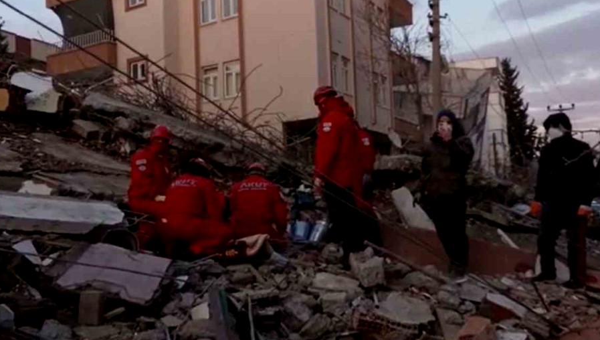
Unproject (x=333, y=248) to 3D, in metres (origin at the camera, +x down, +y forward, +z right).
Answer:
(0.74, 6.80, 0.31)

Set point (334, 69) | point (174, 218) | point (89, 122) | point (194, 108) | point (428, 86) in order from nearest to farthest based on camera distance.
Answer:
point (174, 218) < point (89, 122) < point (194, 108) < point (334, 69) < point (428, 86)

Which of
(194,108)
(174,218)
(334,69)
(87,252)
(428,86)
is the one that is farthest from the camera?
(428,86)

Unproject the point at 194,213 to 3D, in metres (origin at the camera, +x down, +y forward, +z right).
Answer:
(0.37, 6.10, -0.90)

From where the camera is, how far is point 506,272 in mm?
6975

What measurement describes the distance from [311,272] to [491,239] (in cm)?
398

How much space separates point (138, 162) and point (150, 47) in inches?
703

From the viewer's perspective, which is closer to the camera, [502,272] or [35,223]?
[35,223]

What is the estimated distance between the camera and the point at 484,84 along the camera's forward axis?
1206 inches

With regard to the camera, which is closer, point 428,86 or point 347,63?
point 347,63

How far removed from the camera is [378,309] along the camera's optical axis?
497 cm

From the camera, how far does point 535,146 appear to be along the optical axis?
11.2m

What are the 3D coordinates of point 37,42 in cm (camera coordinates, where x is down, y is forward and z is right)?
(-650, 3608, -1338)

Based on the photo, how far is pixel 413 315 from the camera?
4932mm

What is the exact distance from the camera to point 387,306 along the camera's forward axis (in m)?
5.05

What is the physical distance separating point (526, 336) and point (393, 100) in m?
23.4

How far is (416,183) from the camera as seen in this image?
11.7 metres

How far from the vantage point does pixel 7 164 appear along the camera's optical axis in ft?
31.2

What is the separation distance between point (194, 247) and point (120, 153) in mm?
6445

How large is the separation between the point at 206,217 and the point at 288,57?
52.5ft

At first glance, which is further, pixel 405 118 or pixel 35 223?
pixel 405 118

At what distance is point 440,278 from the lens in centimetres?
597

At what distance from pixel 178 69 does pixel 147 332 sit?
20.3m
